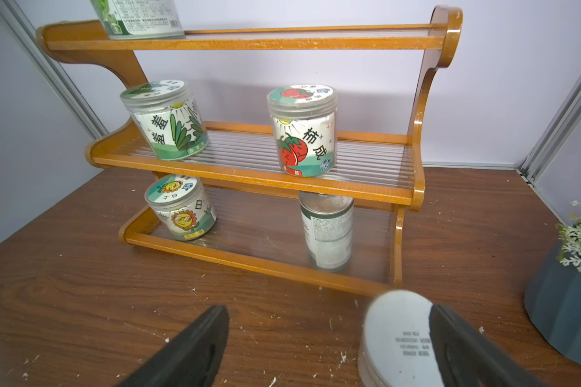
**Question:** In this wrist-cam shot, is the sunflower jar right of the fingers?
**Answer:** No

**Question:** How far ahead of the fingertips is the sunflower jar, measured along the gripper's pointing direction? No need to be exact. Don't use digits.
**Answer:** Twenty-five centimetres

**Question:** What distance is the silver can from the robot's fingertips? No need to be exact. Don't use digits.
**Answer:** Nineteen centimetres

